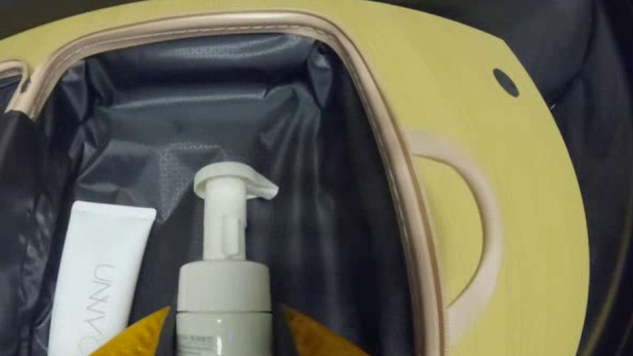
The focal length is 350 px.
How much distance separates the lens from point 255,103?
32.0cm

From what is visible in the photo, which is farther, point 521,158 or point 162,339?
point 521,158

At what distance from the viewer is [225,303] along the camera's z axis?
111 millimetres

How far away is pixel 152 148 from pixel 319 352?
24.6cm

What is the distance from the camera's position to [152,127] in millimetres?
290

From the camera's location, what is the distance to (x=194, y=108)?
0.31m

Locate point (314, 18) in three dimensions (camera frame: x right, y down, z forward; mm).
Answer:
(7, -158, 281)

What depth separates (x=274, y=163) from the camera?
286mm

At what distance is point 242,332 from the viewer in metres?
0.11

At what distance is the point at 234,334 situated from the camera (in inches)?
4.17

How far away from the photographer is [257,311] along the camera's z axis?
0.380ft

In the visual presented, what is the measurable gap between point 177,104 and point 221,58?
6.7 cm

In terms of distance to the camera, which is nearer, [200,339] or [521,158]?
[200,339]

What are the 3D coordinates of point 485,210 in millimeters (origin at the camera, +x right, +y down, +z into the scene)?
(161, 30, 301)

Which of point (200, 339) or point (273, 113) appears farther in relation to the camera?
point (273, 113)

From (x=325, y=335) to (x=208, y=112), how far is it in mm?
255

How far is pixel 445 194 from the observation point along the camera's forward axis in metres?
0.30

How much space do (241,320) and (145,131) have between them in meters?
0.24

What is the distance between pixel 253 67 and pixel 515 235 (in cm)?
30.0

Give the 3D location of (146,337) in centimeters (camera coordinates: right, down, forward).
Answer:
(-5.7, 6.5, 10.1)

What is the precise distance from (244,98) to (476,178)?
0.24 m
